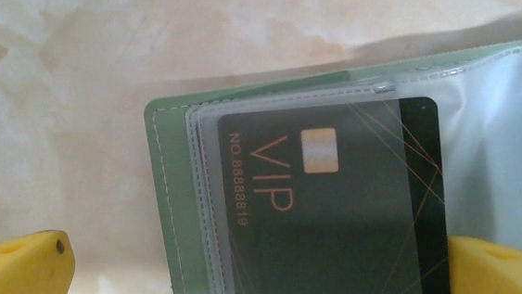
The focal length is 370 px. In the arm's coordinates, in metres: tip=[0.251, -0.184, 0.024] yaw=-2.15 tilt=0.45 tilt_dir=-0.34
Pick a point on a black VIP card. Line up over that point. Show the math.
Black VIP card: pixel (335, 208)
Spot straight below the gripper: (254, 247)
Gap right in the picture: about 0.020 m
Gap up in the picture: about 0.011 m
Picture right, in the arm's axes = (cos(yaw), sin(yaw)) = (cos(-2.15), sin(-2.15)) = (-0.547, -0.837)
Picture up, in the arm's axes = (-sin(yaw), cos(yaw)) = (0.837, -0.547)
Move = gap right * picture right + gap up * picture up = 0.020 * (-0.547, -0.837) + 0.011 * (0.837, -0.547) = (-0.002, -0.023) m
Goal = tip + move = (0.251, -0.184) + (-0.002, -0.023) = (0.249, -0.207) m
Distance to move = sqrt((-0.002)^2 + (-0.023)^2) = 0.023 m
Lined up to begin with (within 0.02 m)? 0.023 >= 0.02, so no
